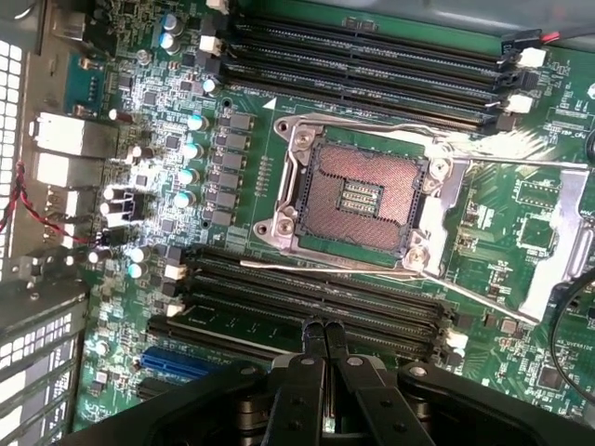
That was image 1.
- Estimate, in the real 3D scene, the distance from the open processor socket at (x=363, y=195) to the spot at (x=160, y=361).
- About 14.6 centimeters.
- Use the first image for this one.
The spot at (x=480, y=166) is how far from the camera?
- About 18.3 centimeters.
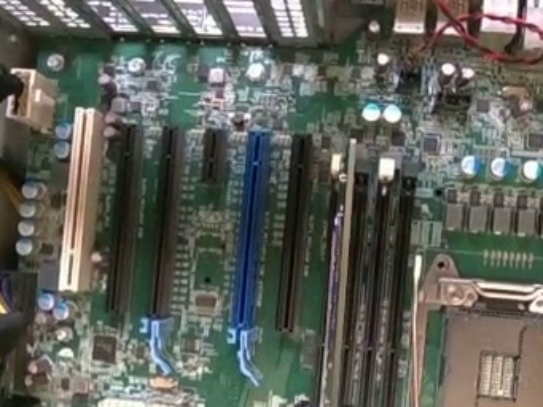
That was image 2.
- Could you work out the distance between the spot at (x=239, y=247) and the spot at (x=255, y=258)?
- About 0.9 centimeters.
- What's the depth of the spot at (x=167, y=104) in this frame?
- About 30.4 centimeters.
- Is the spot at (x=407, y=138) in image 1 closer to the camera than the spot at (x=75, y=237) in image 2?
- Yes.
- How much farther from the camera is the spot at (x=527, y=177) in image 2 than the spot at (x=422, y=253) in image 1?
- 8.7 centimeters.
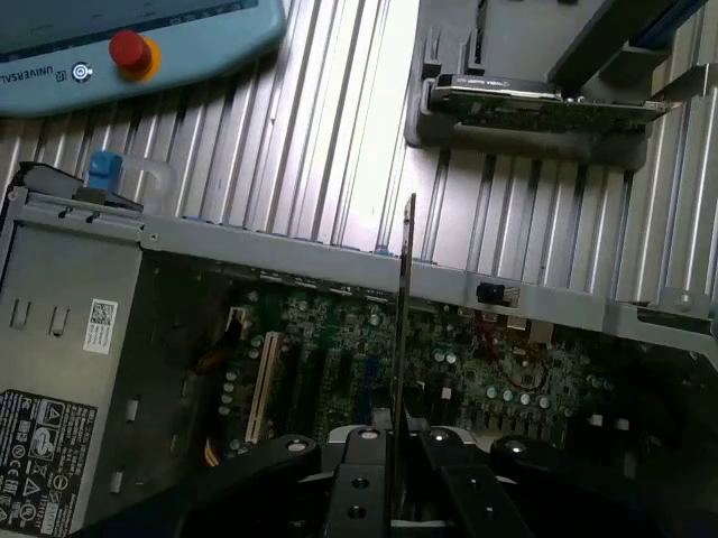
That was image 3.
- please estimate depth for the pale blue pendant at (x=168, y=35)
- About 36.1 centimeters.
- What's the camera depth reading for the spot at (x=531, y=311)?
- About 20.5 centimeters.
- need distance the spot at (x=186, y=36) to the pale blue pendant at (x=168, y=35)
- About 1.5 centimeters.
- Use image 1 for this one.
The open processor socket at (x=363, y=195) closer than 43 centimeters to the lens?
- Yes.
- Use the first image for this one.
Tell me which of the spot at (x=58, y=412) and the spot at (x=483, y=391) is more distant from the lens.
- The spot at (x=58, y=412).
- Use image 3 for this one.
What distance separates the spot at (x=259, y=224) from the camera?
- About 38.0 centimeters.
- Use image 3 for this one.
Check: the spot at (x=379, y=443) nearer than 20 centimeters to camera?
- Yes.
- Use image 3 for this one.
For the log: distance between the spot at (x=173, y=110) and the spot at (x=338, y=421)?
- About 30.6 centimeters.
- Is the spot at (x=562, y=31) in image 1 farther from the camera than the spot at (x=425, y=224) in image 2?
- No.
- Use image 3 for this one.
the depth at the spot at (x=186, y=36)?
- About 36.0 centimeters.
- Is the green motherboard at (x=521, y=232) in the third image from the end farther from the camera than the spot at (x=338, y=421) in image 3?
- No.
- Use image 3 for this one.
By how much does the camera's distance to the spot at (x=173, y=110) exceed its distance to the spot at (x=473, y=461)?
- About 29.3 centimeters.
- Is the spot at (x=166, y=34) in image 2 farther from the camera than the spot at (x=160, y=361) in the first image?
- Yes.
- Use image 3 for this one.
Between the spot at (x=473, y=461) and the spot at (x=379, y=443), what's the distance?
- About 2.3 centimeters.
